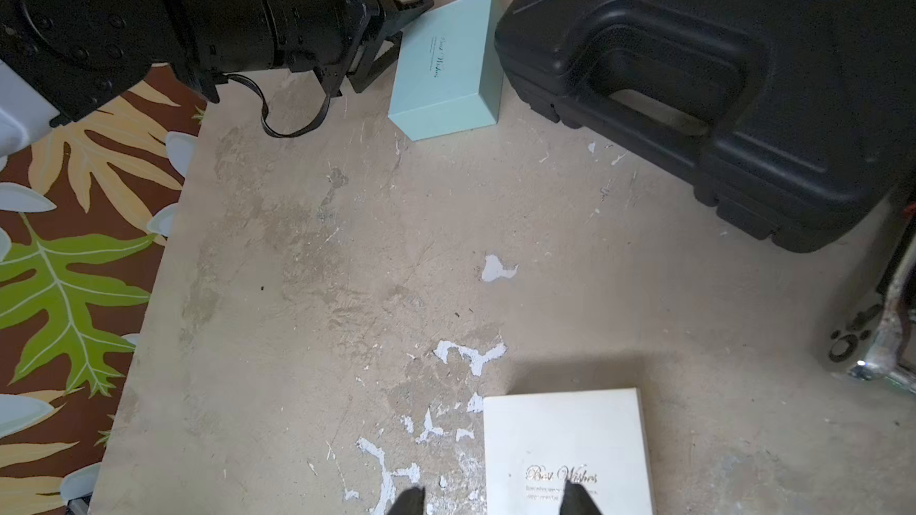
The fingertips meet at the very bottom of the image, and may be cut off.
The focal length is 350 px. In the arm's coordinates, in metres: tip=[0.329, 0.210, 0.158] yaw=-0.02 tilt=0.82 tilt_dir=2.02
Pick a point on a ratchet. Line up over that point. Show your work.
Ratchet: pixel (891, 304)
Spot straight below the gripper: (579, 456)
Error right in the image ≈ 0.142 m
Error up in the image ≈ 0.068 m
Image right, in the arm's axes = (cos(yaw), sin(yaw)) = (cos(-0.02), sin(-0.02)) = (1.000, -0.020)
Image up, in the arm's axes = (-sin(yaw), cos(yaw)) = (0.020, 1.000)
Move = error right × image right + error up × image up = 0.142 × (1.000, -0.020) + 0.068 × (0.020, 1.000) = (0.143, 0.065) m
Goal = tip + move = (0.329, 0.210) + (0.143, 0.065) = (0.472, 0.275) m
Length of the move = √(0.143² + 0.065²) = 0.157 m
Lined up to begin with (within 0.02 m)? 0.157 ≥ 0.02, so no
